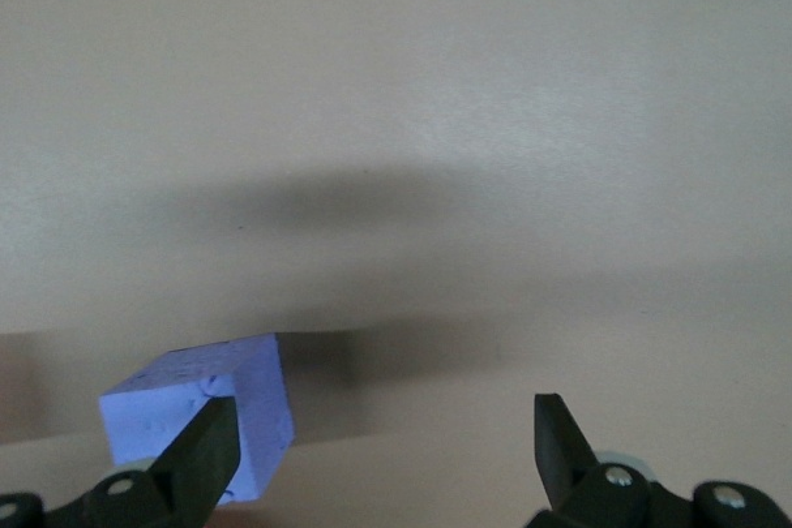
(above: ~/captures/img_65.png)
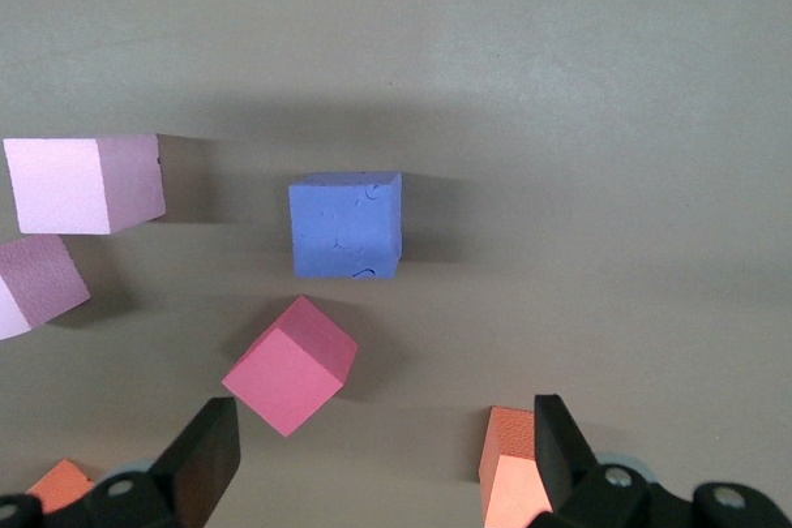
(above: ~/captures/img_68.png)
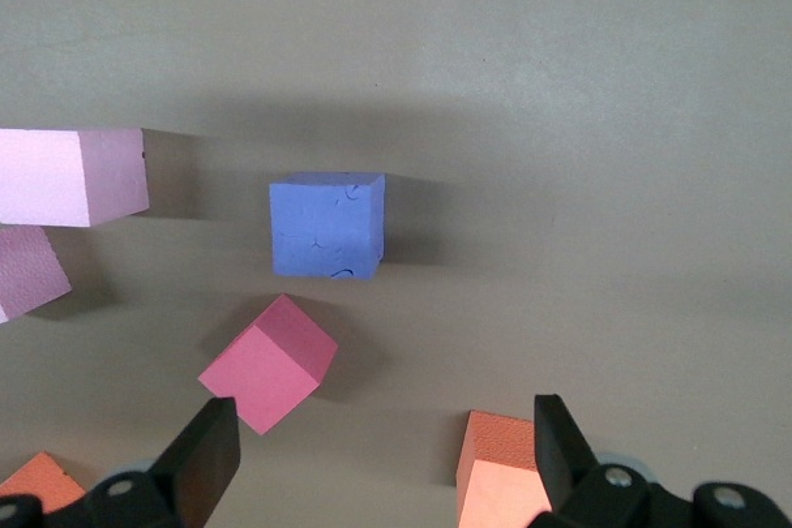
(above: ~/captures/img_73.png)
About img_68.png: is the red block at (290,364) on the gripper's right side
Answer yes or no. no
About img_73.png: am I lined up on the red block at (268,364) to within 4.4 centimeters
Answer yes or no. no
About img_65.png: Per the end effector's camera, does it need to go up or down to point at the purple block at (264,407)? Down, toward the purple block at (264,407).
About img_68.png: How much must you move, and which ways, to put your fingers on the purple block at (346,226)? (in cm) Move 3.3 centimeters left, 3.9 centimeters up and 15.0 centimeters forward.
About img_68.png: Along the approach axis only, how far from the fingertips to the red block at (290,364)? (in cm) 16.2 centimeters more.
